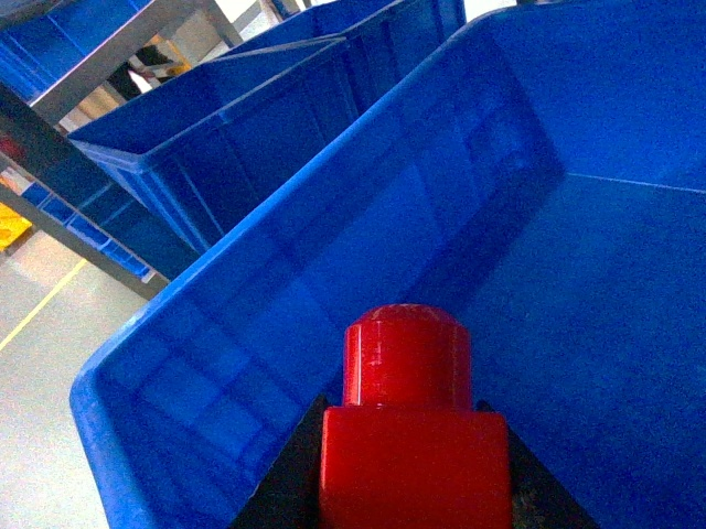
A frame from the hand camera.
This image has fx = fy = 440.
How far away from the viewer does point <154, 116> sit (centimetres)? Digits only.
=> 90.0
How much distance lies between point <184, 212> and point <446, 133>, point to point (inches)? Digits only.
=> 12.8
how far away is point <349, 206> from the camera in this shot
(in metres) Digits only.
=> 0.334
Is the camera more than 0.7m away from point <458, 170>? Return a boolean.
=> False
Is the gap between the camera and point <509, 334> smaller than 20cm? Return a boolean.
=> False
